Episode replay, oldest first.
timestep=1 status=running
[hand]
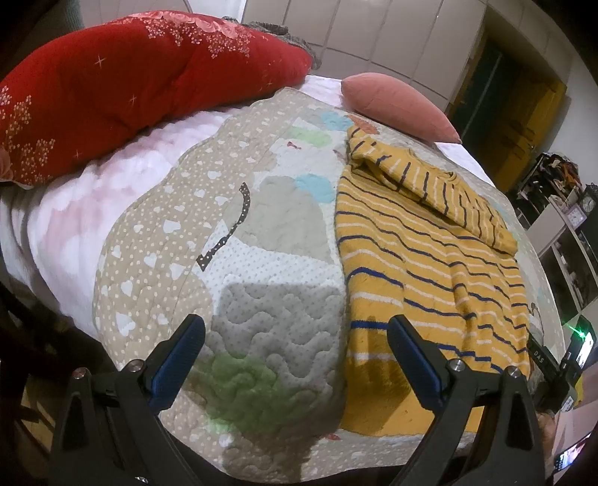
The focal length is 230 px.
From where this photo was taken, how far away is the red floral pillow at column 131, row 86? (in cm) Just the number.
20
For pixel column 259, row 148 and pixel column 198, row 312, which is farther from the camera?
pixel column 259, row 148
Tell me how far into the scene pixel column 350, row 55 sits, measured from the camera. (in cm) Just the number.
148
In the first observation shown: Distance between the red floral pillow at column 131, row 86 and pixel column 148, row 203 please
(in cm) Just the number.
21
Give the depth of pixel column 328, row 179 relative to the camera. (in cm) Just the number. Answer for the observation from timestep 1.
30
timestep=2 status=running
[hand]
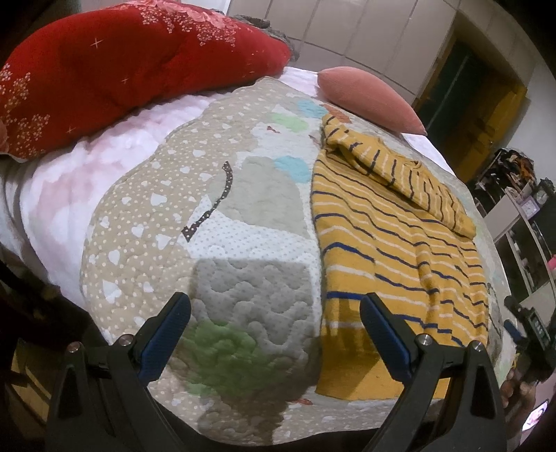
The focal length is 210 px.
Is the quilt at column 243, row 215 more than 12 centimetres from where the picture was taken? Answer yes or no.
yes
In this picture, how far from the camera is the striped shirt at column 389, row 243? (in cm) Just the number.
23
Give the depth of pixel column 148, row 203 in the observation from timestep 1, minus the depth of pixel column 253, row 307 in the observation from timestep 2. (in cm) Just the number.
4
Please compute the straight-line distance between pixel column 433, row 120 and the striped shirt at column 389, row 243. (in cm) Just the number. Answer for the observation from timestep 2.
349
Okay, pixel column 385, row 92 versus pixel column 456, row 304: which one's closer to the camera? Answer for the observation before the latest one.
pixel column 456, row 304
